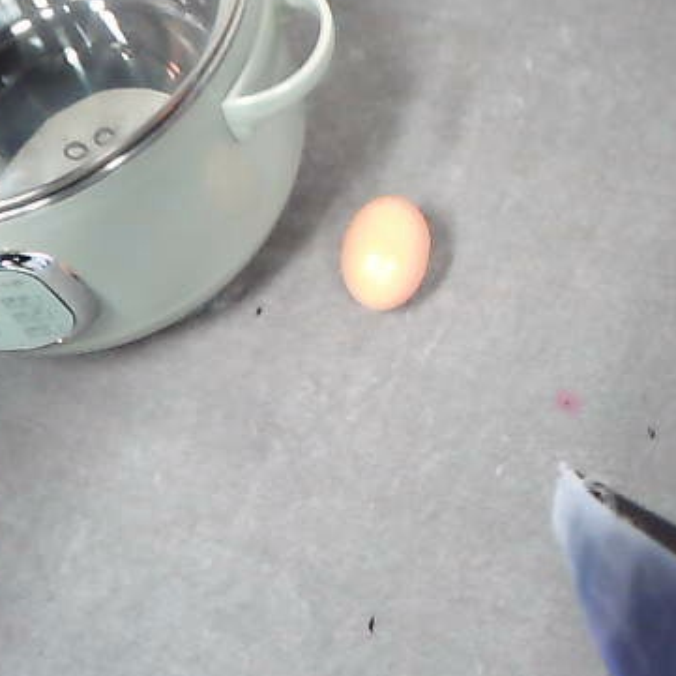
What's the distance from my viewpoint to the egg seen at <386, 240>?
It's 40.0 cm away.

How far in front of the end effector tip, along its axis, is the pot handle?
23.9 cm.

Up-down offset from the TCP line to the pot handle, per the wrist camera?
Move 3.1 cm up.

